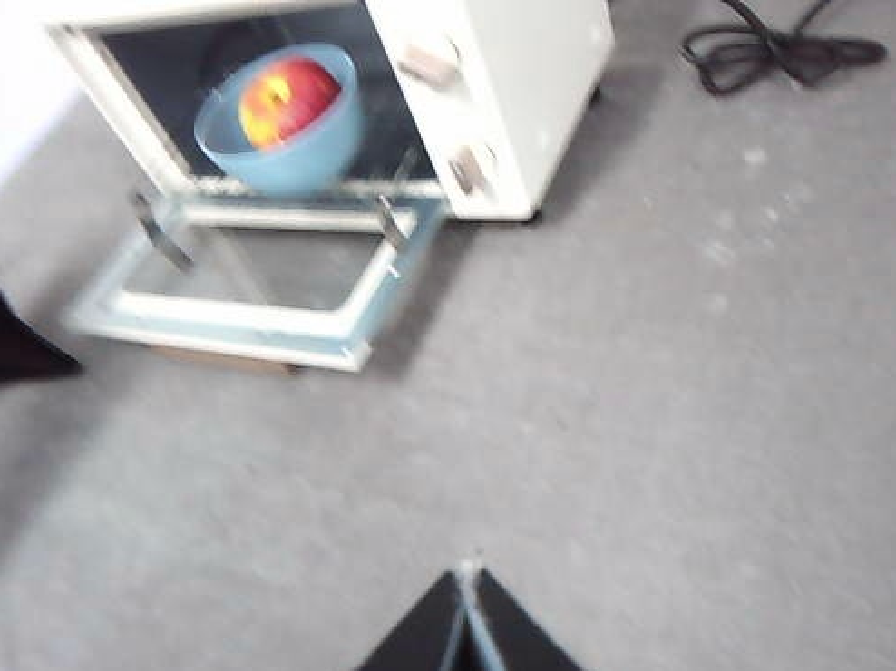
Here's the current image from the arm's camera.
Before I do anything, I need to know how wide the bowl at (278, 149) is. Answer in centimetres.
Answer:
Roughly 12 cm.
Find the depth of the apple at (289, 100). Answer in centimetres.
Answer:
Maybe 54 cm.
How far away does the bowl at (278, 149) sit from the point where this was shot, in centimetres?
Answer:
Roughly 53 cm from the viewpoint.
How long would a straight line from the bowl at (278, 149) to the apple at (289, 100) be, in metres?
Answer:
Roughly 0.04 m.
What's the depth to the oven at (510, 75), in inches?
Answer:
21 in, roughly.
